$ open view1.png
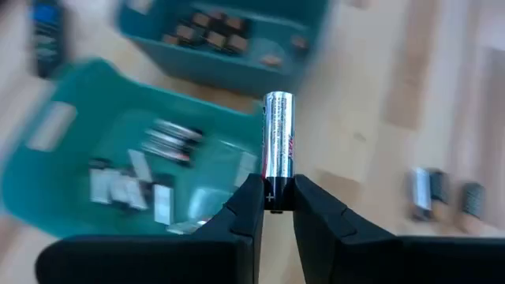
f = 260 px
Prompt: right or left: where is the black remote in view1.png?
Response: left

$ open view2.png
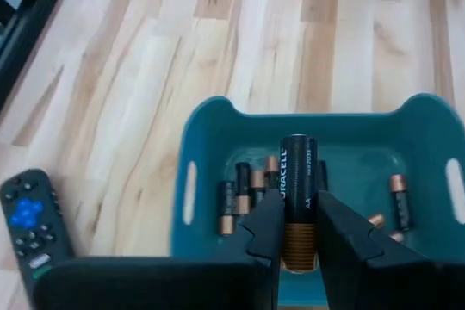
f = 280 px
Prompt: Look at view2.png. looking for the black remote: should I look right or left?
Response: left

